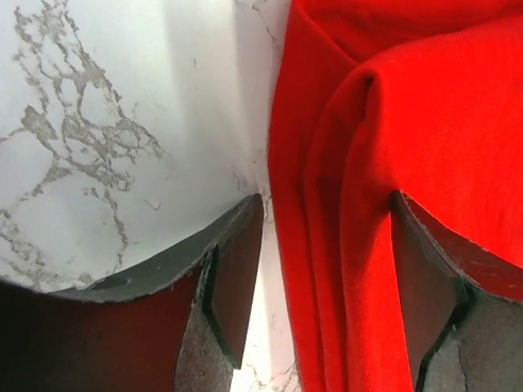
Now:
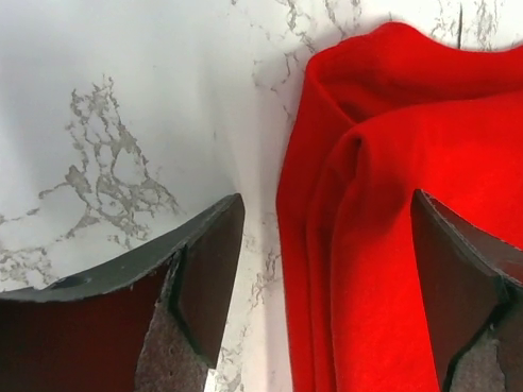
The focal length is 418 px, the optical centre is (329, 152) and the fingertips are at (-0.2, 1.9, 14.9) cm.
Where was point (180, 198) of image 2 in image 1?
[162, 139]
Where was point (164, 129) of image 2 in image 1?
[136, 57]
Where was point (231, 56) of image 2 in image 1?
out of view
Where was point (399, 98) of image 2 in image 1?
[381, 33]
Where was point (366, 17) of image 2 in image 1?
out of view
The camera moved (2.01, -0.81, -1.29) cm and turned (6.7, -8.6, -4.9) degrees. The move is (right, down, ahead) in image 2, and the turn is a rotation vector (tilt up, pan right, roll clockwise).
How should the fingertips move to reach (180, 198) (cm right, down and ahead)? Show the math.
Match in image 1: (162, 139)
Lens distortion: small
Corrected for the turn = (162, 139) rotated by (-6.7, 8.6, 4.9) degrees = (231, 176)
Shift in x = 231 - 180 = 51 px
Pixels from centre = 231 - 329 = -98 px
Depth = (focal length * move right - pixels from centre * move ahead) / shift = (418 * 2.01 - (-98) * (-1.29)) / 51 = (840.18 - 126.42) / 51 = 713.76 / 51 = 14.0 cm
Right of the camera = (x - centre x) * depth / focal length = (180 - 329) * 14.0 / 418 = -5.0 cm
Down from the camera = (y - centre y) * depth / focal length = (198 - 152) * 14.0 / 418 = 1.5 cm
Offset = (right, down, depth) - fingertips = (-5.0, 1.5, 14.0) - (-0.2, 1.9, 14.9) = (-4.8, -0.4, -0.9) cm
Is that point where the fingertips would close? maybe
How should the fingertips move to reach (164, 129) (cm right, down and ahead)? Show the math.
Match in image 1: (136, 57)
Lens distortion: small
Corrected for the turn = (136, 57) rotated by (-6.7, 8.6, 4.9) degrees = (217, 99)
Shift in x = 217 - 164 = 53 px
Pixels from centre = 217 - 329 = -112 px
Depth = (focal length * move right - pixels from centre * move ahead) / shift = (418 * 2.01 - (-112) * (-1.29)) / 53 = (840.18 - 144.48) / 53 = 695.7 / 53 = 13.1 cm
Right of the camera = (x - centre x) * depth / focal length = (164 - 329) * 13.1 / 418 = -5.2 cm
Down from the camera = (y - centre y) * depth / focal length = (129 - 152) * 13.1 / 418 = -0.7 cm
Offset = (right, down, depth) - fingertips = (-5.2, -0.7, 13.1) - (-0.2, 1.9, 14.9) = (-5.0, -2.6, -1.8) cm
Is that point where the fingertips would close? no
